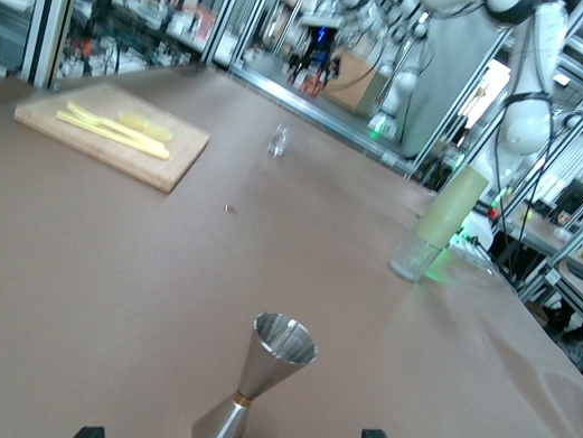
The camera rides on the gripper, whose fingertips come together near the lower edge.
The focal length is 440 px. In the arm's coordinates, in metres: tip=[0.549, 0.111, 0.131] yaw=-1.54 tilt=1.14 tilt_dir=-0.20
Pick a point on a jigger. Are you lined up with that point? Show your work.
Jigger: pixel (282, 348)
Where the gripper would land if it went straight down: below the picture
Gap right in the picture: about 0.052 m
Gap up in the picture: about 0.120 m
Picture right, in the arm's axes = (cos(yaw), sin(yaw)) = (cos(-1.54), sin(-1.54)) = (0.031, -1.000)
Picture up, in the arm's axes = (-sin(yaw), cos(yaw)) = (1.000, 0.031)
Move = gap right * picture right + gap up * picture up = 0.052 * (0.031, -1.000) + 0.120 * (1.000, 0.031) = (0.122, -0.048) m
Target = tip + move = (0.549, 0.111) + (0.122, -0.048) = (0.671, 0.063) m
Length of the move = sqrt(0.122^2 + (-0.048)^2) = 0.131 m
Lined up (within 0.02 m)? 0.131 >= 0.02, so no
